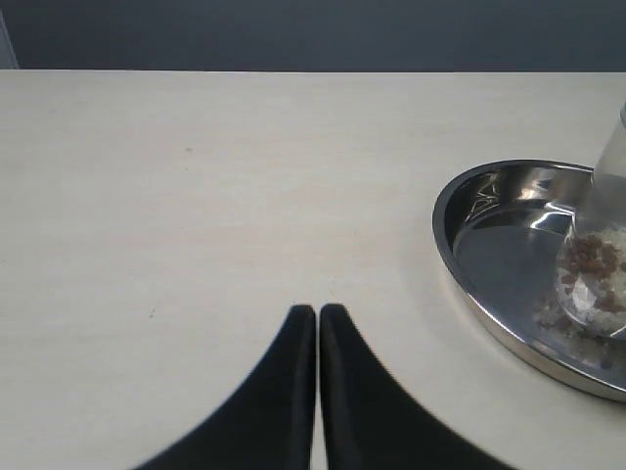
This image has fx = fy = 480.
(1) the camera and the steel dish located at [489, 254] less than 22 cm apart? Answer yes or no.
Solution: no
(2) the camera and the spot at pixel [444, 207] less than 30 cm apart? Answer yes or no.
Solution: no
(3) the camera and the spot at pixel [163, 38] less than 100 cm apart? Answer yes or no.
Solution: yes
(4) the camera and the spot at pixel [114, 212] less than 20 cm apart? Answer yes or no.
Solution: no
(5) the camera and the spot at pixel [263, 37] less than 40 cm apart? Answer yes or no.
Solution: no
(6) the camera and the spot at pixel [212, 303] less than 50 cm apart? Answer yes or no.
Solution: yes
